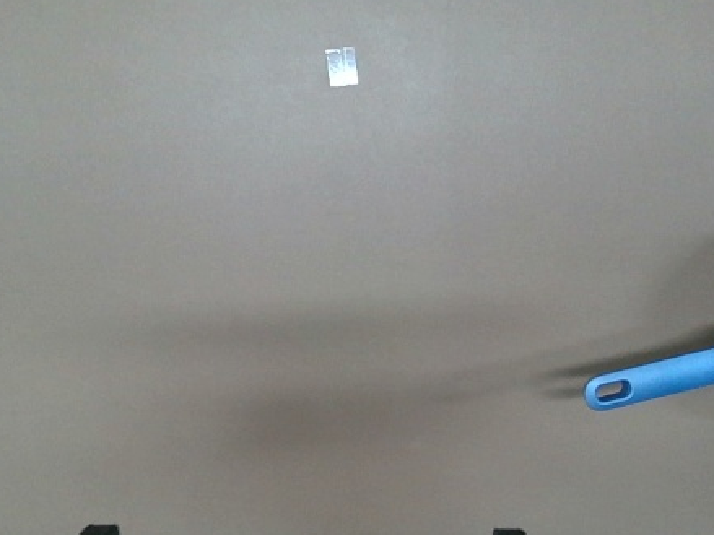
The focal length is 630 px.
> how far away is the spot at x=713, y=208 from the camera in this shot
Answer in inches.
The camera is 22 in from the spot at x=713, y=208.
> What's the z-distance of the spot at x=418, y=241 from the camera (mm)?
The depth is 571 mm.
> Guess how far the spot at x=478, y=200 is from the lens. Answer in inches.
Depth: 22 in.
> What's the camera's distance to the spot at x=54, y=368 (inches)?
Depth: 23 in.
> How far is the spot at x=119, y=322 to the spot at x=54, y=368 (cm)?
roughly 8 cm
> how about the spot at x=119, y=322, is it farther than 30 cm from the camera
yes
